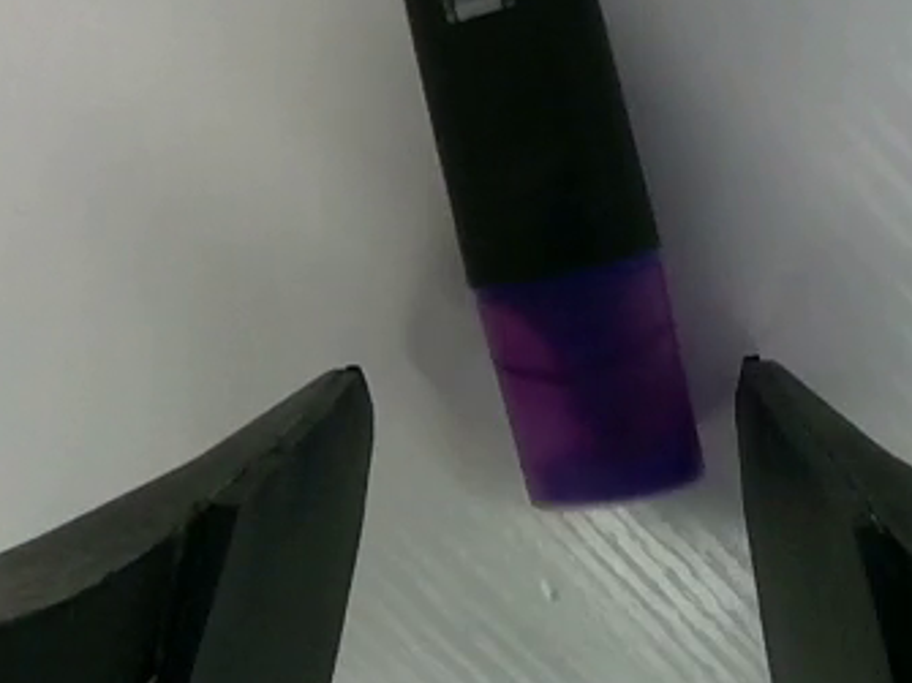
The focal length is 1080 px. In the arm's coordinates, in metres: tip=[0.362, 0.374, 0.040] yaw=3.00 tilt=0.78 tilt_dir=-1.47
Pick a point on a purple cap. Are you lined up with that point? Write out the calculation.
Purple cap: at (589, 382)
Spot straight below the gripper: (552, 386)
Error right in the image ~ 0.008 m
Error up in the image ~ 0.003 m
Image right, in the arm's axes = (cos(yaw), sin(yaw)) = (cos(3.00), sin(3.00)) = (-0.990, 0.141)
Image up, in the arm's axes = (-sin(yaw), cos(yaw)) = (-0.141, -0.990)
Move = error right * image right + error up * image up = 0.008 * (-0.990, 0.141) + 0.003 * (-0.141, -0.990) = (-0.008, -0.002) m
Target = tip + move = (0.362, 0.374) + (-0.008, -0.002) = (0.354, 0.372) m
Length of the move = sqrt((-0.008)**2 + (-0.002)**2) = 0.008 m
Lined up (within 0.02 m)? 0.008 < 0.02, so yes
